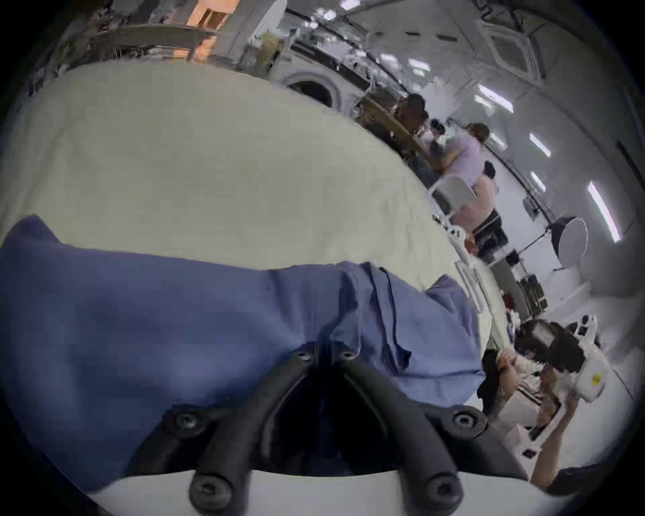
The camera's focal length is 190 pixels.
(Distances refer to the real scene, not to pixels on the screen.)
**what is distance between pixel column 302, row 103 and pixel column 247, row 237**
592 mm

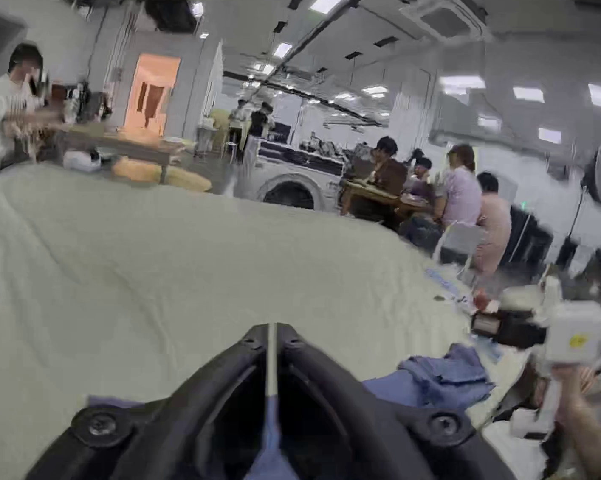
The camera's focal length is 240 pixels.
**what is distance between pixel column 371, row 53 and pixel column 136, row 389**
10038 mm

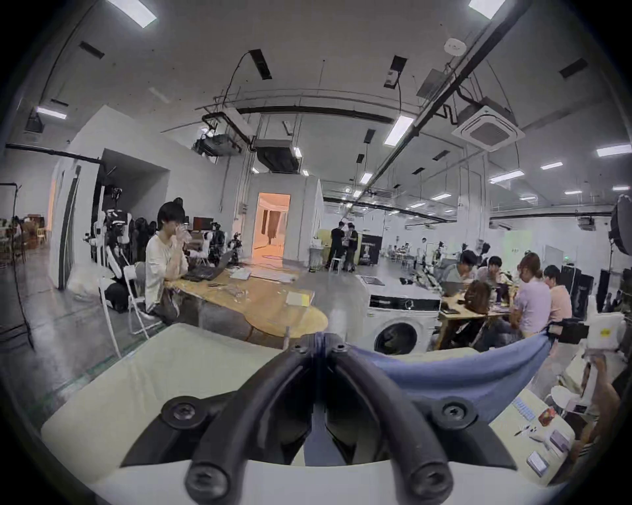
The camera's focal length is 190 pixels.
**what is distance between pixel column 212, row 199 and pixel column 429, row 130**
7270 mm

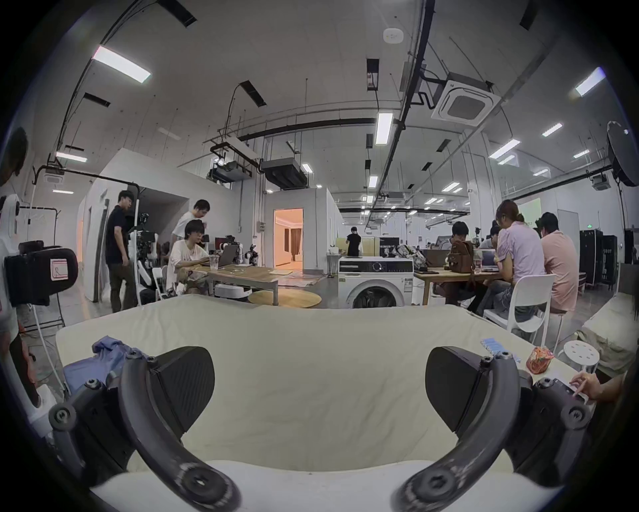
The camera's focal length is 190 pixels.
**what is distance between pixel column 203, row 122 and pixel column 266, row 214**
4103 mm

